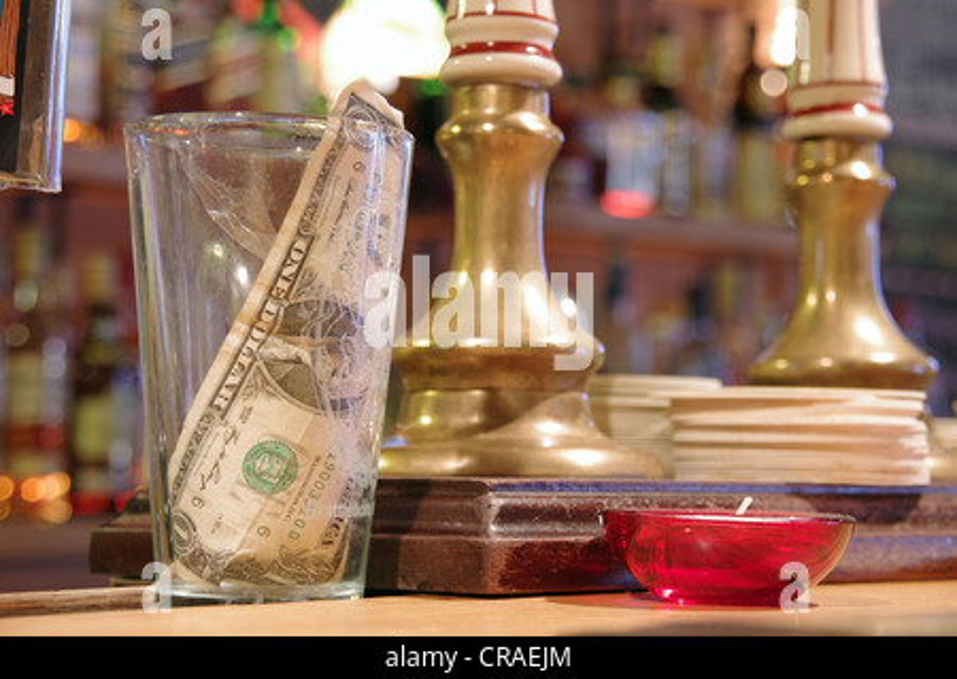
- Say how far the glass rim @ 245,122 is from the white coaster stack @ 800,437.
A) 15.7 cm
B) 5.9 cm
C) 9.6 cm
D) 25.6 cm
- D
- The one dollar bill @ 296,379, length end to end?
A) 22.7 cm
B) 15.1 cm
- B
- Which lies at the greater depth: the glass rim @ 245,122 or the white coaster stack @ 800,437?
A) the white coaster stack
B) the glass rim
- A
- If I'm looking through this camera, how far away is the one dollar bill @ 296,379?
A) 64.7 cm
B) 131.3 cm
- A
